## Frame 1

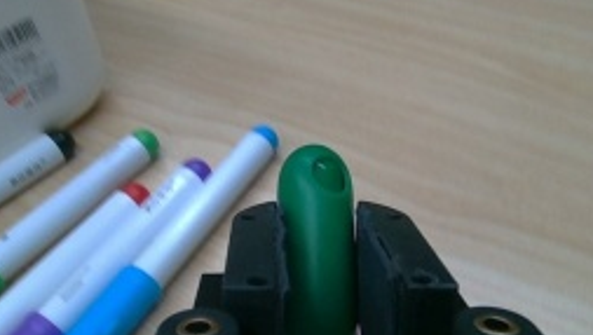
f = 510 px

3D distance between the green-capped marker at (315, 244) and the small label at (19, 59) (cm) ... 18
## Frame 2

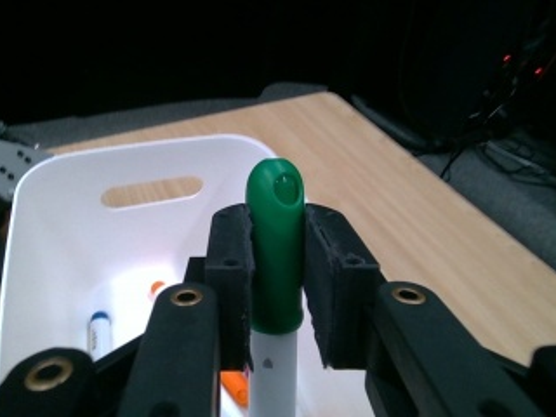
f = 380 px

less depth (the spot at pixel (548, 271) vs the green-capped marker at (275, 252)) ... green-capped marker at (275, 252)
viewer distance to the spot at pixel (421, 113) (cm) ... 163
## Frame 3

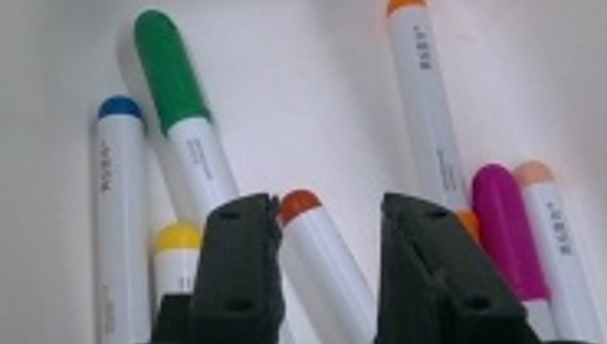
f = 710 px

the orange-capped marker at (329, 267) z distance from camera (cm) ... 22
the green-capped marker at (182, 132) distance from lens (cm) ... 23
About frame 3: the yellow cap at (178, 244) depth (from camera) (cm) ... 21
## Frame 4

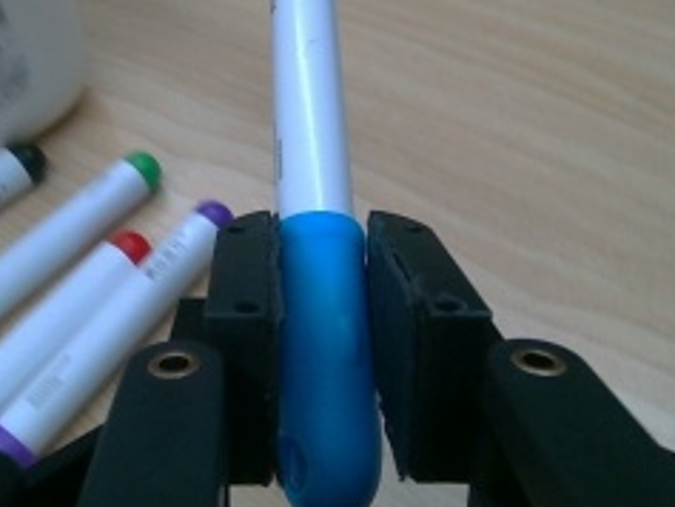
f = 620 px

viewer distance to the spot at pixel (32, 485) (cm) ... 6
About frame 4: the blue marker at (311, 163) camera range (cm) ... 11
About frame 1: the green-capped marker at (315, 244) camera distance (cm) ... 10
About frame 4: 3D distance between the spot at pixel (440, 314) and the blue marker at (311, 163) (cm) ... 5
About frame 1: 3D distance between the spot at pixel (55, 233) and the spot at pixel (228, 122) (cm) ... 10
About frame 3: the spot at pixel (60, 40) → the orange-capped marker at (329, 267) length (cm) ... 11
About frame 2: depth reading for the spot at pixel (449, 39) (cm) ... 143
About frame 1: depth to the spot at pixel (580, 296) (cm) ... 18
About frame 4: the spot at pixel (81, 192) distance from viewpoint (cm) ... 21
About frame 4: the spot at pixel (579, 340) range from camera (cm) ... 19
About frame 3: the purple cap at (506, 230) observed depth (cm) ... 22
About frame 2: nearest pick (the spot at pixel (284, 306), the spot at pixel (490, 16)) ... spot at pixel (284, 306)
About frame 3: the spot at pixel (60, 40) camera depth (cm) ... 22
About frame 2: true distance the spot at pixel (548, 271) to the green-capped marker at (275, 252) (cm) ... 48
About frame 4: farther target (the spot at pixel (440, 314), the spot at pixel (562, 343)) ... spot at pixel (562, 343)
